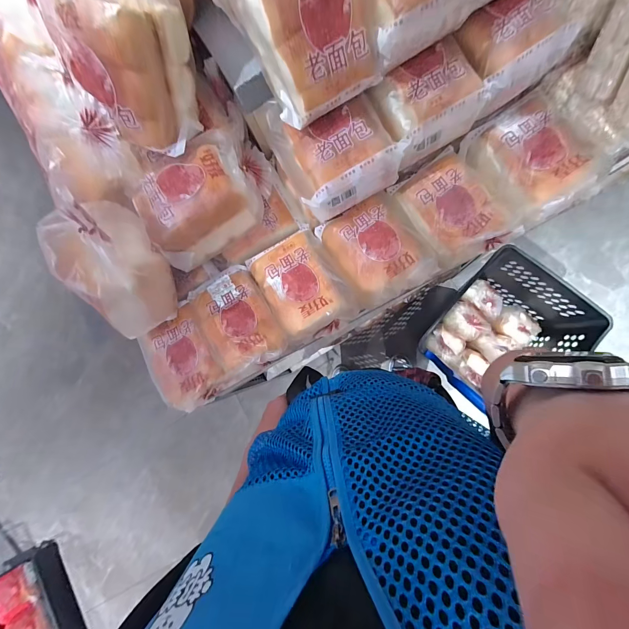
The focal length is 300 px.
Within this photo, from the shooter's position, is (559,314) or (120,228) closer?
(120,228)

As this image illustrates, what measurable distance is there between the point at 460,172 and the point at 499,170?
69 mm

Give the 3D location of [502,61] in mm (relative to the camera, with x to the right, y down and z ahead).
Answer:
(282, -379, 449)

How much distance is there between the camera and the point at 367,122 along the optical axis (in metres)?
0.454

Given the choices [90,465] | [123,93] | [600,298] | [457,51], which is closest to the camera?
[123,93]

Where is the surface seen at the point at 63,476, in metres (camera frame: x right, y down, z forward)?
(-1.290, 0.831, 1.538)

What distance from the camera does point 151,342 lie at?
0.580 meters

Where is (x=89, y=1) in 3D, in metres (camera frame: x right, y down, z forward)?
(-0.253, -0.351, 0.337)

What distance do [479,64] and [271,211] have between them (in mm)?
398

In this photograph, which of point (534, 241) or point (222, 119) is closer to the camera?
point (222, 119)

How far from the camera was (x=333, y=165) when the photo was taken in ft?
1.508

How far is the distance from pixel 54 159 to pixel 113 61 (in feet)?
0.526

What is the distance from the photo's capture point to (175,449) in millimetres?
1529

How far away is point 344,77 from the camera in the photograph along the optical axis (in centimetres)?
40.4

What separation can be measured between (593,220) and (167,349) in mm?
1710

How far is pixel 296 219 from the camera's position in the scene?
1.913 feet

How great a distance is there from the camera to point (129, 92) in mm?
397

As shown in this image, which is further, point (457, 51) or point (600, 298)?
point (600, 298)

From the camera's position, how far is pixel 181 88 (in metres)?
0.439

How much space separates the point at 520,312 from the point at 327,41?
111.7cm

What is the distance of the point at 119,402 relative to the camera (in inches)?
62.71

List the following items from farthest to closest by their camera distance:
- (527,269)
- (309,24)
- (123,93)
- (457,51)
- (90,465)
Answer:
(90,465)
(527,269)
(457,51)
(123,93)
(309,24)

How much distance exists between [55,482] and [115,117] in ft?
6.243
